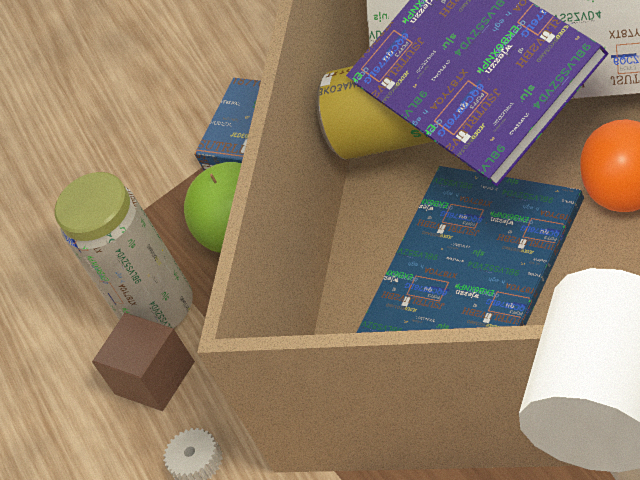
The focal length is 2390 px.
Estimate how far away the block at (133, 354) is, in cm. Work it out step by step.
Actual size ≈ 7.0 cm
Edge pixels: (108, 338), (179, 384)
Apparent size = √((179 − 108)² + (384 − 338)²) = 85 px
Distance from the camera = focal length × actual size ÷ apparent size = 2390 × 7.0 ÷ 85 = 196.8 cm
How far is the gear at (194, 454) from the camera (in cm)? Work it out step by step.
Actual size ≈ 4.6 cm
Edge pixels: (164, 454), (221, 454)
Apparent size = 221 − 164 = 57 px
Distance from the camera = focal length × actual size ÷ apparent size = 2390 × 4.6 ÷ 57 = 192.9 cm
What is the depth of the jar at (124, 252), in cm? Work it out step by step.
Actual size ≈ 6.4 cm
Edge pixels: (90, 276), (156, 232)
Apparent size = √((156 − 90)² + (276 − 232)²) = 79 px
Distance from the camera = focal length × actual size ÷ apparent size = 2390 × 6.4 ÷ 79 = 193.6 cm
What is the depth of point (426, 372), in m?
1.716
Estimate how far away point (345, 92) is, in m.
1.931
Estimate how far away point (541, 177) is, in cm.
196.0
